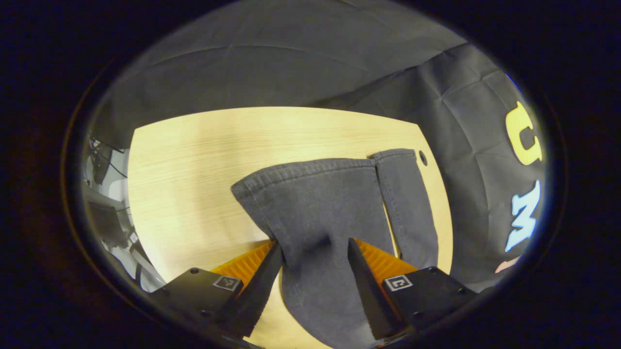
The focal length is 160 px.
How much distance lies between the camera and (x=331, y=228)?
18.0 centimetres

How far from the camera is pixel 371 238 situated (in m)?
0.204

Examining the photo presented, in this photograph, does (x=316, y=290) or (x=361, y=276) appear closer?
(x=361, y=276)

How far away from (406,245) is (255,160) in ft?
1.035

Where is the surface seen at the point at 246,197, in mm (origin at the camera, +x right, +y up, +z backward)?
(-70, -23, -155)

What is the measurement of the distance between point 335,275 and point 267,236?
10.1 cm

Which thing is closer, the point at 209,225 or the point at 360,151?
the point at 209,225

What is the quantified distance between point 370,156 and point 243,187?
0.729 feet

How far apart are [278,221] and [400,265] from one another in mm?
126

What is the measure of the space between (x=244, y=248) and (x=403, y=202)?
0.941ft

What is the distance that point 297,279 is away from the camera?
0.461ft

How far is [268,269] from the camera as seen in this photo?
93 mm

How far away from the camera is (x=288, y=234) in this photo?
0.158 meters

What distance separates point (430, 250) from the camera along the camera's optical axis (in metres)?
0.273

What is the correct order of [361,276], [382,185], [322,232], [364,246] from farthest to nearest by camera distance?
[382,185]
[322,232]
[364,246]
[361,276]

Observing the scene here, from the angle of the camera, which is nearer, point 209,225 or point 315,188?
point 209,225

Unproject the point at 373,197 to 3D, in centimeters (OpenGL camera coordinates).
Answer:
(10.0, -3.3, -23.2)

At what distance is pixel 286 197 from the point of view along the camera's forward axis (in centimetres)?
16.8

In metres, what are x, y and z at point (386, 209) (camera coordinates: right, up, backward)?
(0.131, -0.061, -0.244)

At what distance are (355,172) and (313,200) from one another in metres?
0.090

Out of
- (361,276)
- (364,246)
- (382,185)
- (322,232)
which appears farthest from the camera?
(382,185)

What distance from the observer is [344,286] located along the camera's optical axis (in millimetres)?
151

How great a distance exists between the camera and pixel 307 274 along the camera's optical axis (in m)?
0.146
